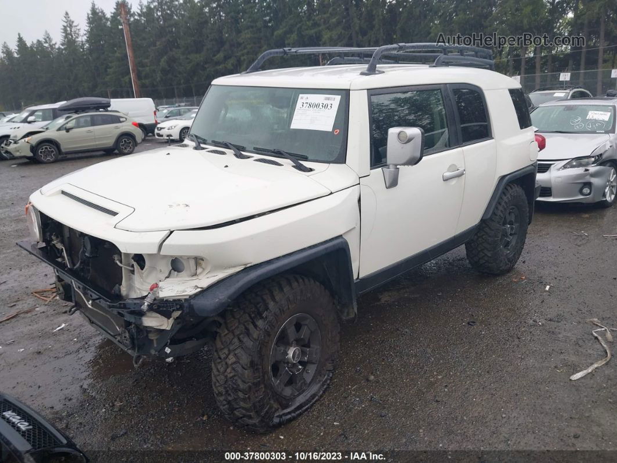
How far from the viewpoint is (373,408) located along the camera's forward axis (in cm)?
316

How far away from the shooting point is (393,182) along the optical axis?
3357 mm

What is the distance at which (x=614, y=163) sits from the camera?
764 cm

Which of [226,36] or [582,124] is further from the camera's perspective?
[226,36]

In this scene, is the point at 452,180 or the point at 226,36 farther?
the point at 226,36

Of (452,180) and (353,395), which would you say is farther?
(452,180)

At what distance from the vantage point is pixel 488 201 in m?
4.58

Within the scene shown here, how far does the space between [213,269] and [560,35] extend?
40.9 m

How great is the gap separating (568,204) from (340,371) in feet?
20.5

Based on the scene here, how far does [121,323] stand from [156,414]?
804 mm

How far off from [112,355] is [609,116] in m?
8.35

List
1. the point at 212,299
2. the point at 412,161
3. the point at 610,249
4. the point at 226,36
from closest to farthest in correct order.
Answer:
the point at 212,299 → the point at 412,161 → the point at 610,249 → the point at 226,36

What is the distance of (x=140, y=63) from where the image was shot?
198ft

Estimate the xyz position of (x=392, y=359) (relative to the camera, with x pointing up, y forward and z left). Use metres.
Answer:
(-0.98, 3.71, -0.64)

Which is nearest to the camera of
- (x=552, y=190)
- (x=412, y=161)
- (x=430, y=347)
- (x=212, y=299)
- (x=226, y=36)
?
(x=212, y=299)

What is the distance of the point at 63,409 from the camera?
10.7ft

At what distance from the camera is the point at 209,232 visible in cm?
246

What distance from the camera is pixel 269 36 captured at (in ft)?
169

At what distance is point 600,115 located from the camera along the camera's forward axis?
322 inches

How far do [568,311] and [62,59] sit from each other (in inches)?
3382

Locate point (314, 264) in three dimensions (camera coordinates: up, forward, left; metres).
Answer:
(-0.22, 3.14, -0.04)

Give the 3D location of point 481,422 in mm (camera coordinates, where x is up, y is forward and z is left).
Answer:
(-1181, 3000, -1071)

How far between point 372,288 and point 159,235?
5.67 feet
